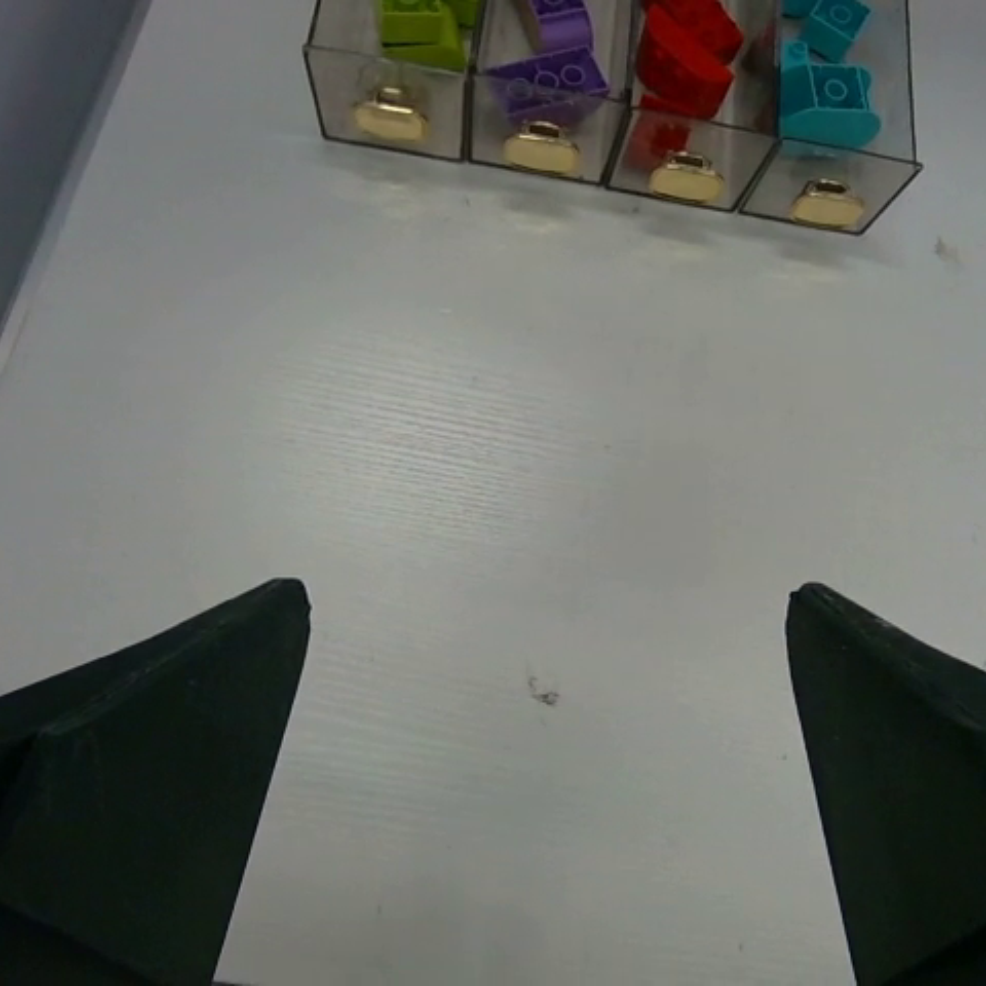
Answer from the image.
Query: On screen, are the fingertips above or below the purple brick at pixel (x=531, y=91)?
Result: Below.
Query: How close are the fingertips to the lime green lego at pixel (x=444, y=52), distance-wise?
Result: 39 cm.
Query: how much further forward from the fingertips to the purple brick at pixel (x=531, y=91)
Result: 32 cm.
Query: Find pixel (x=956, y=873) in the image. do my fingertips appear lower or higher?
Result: Higher.
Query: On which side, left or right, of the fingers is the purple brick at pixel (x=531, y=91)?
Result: Left.
